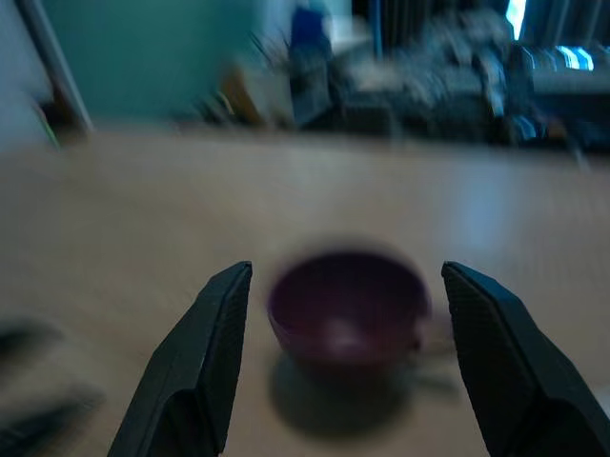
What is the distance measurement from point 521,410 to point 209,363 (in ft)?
0.19

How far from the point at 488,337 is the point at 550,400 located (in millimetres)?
17

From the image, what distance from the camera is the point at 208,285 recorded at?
0.306 feet

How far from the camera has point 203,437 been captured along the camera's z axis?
0.231 ft

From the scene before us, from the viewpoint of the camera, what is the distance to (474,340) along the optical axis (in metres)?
0.09

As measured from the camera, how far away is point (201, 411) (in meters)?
0.07

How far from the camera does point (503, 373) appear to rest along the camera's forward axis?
7.4 centimetres

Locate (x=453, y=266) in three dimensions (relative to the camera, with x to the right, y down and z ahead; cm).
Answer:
(4.0, 1.1, 10.4)

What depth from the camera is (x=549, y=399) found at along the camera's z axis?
0.212 feet

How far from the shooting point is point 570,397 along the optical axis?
64 mm

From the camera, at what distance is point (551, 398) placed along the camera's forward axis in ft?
0.21

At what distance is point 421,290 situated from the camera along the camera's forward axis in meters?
0.22

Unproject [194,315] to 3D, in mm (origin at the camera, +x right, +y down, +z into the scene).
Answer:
(-23, 19, 79)

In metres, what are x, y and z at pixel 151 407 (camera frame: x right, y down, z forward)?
(-0.025, 0.030, 0.062)

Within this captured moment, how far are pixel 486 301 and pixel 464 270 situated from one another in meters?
0.02

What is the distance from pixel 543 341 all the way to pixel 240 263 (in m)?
0.07
